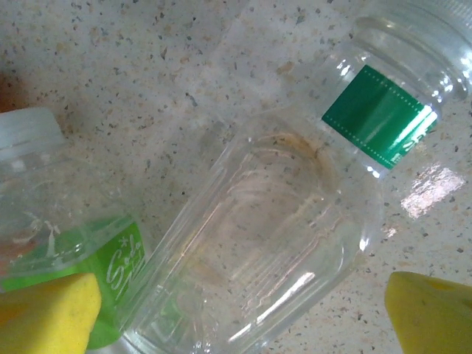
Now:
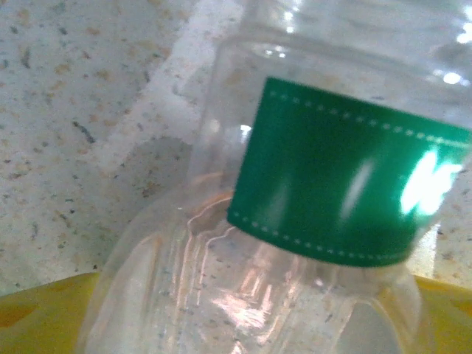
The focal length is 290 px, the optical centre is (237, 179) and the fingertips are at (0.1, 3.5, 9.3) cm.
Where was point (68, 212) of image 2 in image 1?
[171, 153]
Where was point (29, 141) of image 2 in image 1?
[156, 104]
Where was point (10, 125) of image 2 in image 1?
[146, 94]
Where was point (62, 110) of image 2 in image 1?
[180, 85]
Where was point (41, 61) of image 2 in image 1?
[172, 55]
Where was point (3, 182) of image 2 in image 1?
[134, 131]
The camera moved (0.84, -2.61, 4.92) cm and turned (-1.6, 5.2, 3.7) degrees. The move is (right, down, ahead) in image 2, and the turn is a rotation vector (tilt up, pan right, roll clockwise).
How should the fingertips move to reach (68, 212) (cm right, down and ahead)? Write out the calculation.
In image 1: (171, 153)
Lens distortion: small
Without the rotation = (171, 153) rotated by (1.6, -5.2, -3.7) degrees = (141, 149)
Disparity in x = 141 - 68 = 73 px
Pixels from centre = 141 - 237 = -96 px
Depth = (focal length * move right - pixels from centre * move ahead) / disparity = (290 * 0.84 - (-96) * 4.92) / 73 = (243.6 - (-472.32)) / 73 = 715.92 / 73 = 9.8 cm
Right of the camera = (x - centre x) * depth / focal length = (68 - 237) * 9.8 / 290 = -5.7 cm
Down from the camera = (y - centre y) * depth / focal length = (212 - 179) * 9.8 / 290 = 1.1 cm
From the fingertips = (right, down, depth) - fingertips = (-5.7, 1.1, 9.8) - (0.1, 3.5, 9.3) = (-5.8, -2.4, 0.5) cm
Between the fingers? no
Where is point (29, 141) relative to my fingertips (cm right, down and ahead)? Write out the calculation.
In image 1: (156, 104)
Lens distortion: small
Without the rotation = (156, 104) rotated by (1.6, -5.2, -3.7) degrees = (121, 99)
Disparity in x = 121 - 29 = 92 px
Pixels from centre = 121 - 237 = -116 px
Depth = (focal length * move right - pixels from centre * move ahead) / disparity = (290 * 0.84 - (-116) * 4.92) / 92 = (243.6 - (-570.72)) / 92 = 814.32 / 92 = 8.9 cm
Right of the camera = (x - centre x) * depth / focal length = (29 - 237) * 8.9 / 290 = -6.4 cm
Down from the camera = (y - centre y) * depth / focal length = (141 - 179) * 8.9 / 290 = -1.2 cm
From the fingertips = (right, down, depth) - fingertips = (-6.4, -1.2, 8.9) - (0.1, 3.5, 9.3) = (-6.5, -4.7, -0.4) cm
Between the fingers? no
